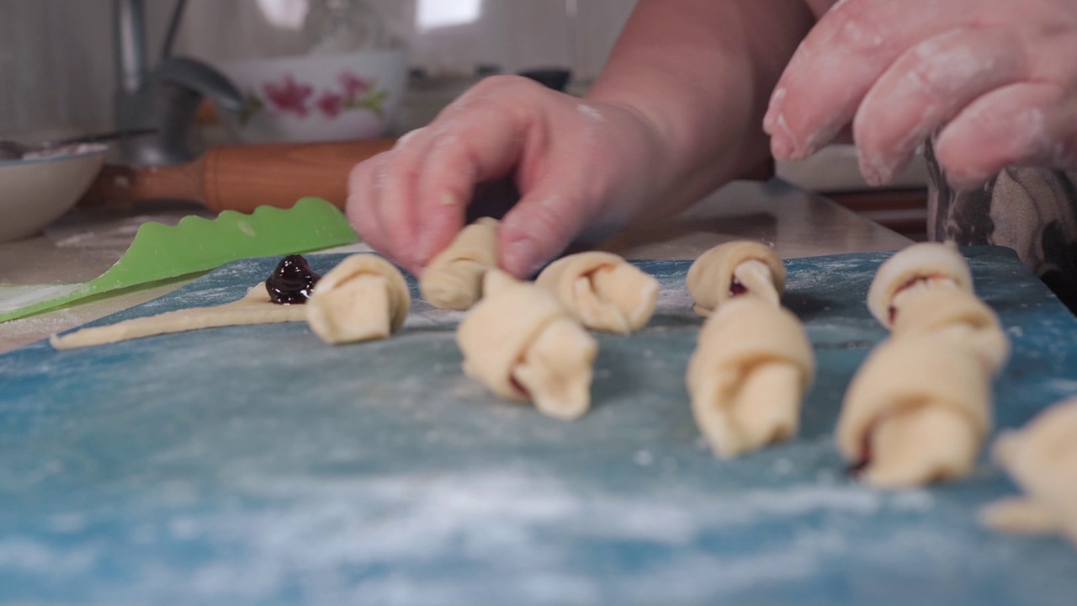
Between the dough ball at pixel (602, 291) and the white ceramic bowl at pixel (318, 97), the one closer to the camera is the dough ball.
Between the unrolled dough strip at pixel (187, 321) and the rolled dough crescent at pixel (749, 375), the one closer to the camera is the rolled dough crescent.
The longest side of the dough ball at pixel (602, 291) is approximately 2.1 inches.
